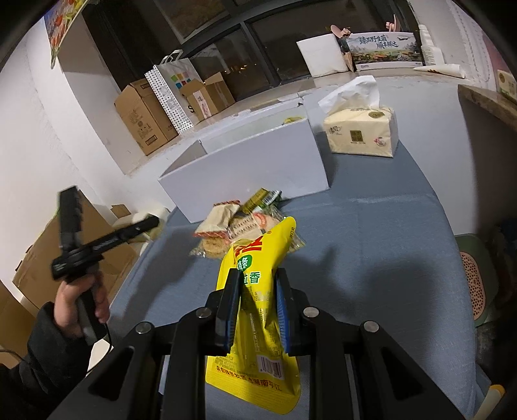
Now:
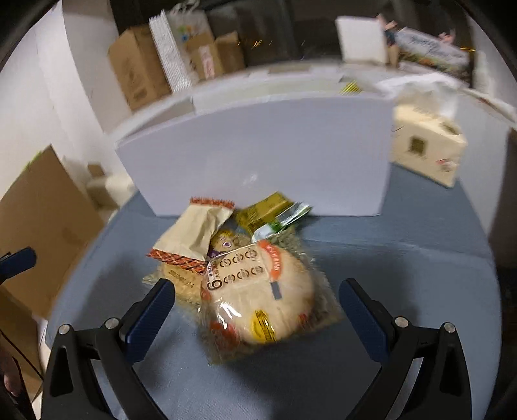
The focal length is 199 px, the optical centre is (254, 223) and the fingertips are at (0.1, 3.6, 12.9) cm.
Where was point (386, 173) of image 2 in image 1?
[322, 163]
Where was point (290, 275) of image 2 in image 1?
[271, 224]
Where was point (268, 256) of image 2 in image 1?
[259, 218]
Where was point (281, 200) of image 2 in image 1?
[263, 191]
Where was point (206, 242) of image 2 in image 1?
[226, 222]
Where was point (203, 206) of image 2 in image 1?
[222, 205]
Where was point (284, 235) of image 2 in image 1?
[268, 209]
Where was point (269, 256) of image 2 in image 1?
[259, 218]
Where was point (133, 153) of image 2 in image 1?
[172, 183]
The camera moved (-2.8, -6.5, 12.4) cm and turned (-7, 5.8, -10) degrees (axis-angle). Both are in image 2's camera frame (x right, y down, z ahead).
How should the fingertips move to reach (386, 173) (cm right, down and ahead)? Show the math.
Match in image 1: (322, 163)
Lens distortion: too large to triangulate
Depth by eye: about 13.8 cm
Right of the camera: about 11.2 cm
Down from the camera: about -4.3 cm
From the fingertips = (right, down, depth) - fingertips = (11.2, -4.3, 13.8) - (0.1, 3.6, 12.9) = (11.1, -7.9, 0.9) cm
If I closed now, would that point be between the fingertips? no
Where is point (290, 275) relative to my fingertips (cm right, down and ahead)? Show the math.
Match in image 1: (271, 224)
Lens distortion: small
Corrected for the turn = (271, 224) rotated by (7, -5.8, 10) degrees = (253, 201)
Disparity in y = 201 - 275 = -74 px
Pixels from centre = 201 - 223 = -22 px
Depth = (focal length * move down - pixels from centre * move ahead) / disparity = (199 * (-6.5) - (-22) * 12.4) / (-74) = (-1293.5 - (-272.8)) / (-74) = -1020.7 / (-74) = 13.8 cm
Right of the camera: about 2.5 cm
Down from the camera: about 3.8 cm
From the fingertips = (right, down, depth) - fingertips = (2.5, 3.8, 13.8) - (0.1, 3.6, 12.9) = (2.4, 0.2, 0.9) cm
If I closed now, would that point be between the fingertips? maybe
